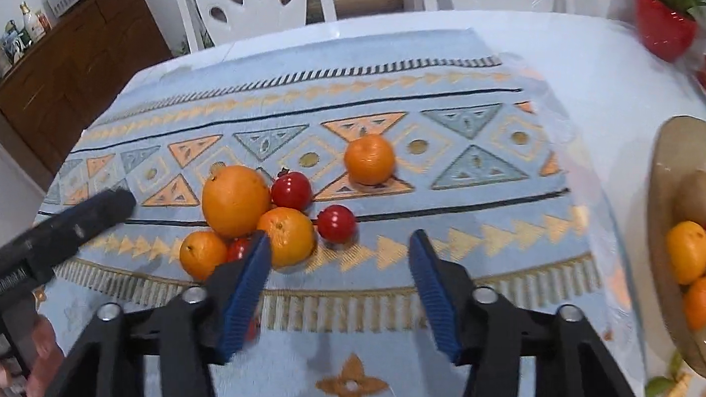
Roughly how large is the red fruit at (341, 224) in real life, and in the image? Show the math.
True size ~ 3.0 cm
Opposite edges: (316, 224), (357, 224)
Apparent size = 357 - 316 = 41 px
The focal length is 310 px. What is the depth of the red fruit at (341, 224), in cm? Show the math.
Distance from the camera = focal length * true size / apparent size = 310 * 3.0 / 41 = 22.7 cm
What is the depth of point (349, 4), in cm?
165.1
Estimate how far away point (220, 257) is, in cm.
21.4
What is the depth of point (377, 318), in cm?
18.7
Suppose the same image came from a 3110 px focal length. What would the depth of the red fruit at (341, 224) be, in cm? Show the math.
Distance from the camera = focal length * true size / apparent size = 3110 * 3.0 / 41 = 227.6 cm
